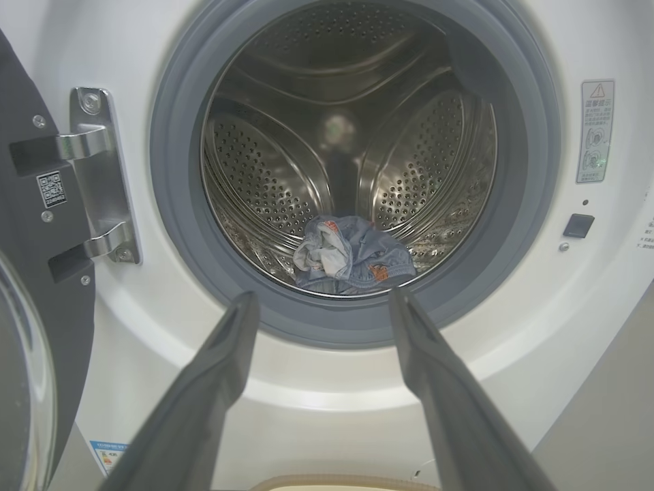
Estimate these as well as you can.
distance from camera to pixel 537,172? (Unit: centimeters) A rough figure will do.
Roughly 27 cm

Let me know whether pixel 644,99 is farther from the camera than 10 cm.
Yes

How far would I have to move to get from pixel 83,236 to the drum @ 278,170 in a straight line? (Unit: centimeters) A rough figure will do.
Roughly 41 cm

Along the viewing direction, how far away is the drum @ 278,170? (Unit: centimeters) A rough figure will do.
Roughly 61 cm

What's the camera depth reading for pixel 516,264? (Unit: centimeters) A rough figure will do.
Roughly 31 cm

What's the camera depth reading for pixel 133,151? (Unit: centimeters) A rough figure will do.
Roughly 25 cm

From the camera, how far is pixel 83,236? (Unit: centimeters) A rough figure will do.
Roughly 23 cm

